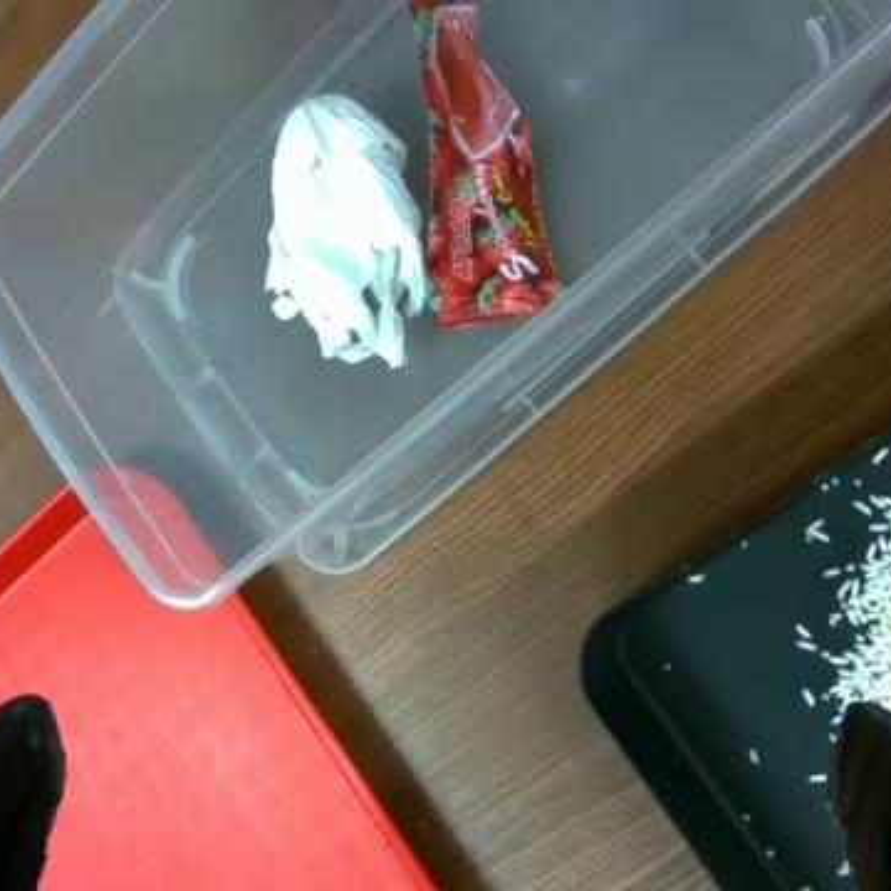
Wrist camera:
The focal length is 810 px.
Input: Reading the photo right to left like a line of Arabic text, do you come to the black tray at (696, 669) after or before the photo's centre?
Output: before
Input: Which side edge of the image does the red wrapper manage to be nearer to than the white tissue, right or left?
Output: right
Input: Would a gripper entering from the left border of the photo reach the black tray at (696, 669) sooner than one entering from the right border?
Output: no
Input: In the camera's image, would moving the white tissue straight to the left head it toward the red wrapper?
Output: no
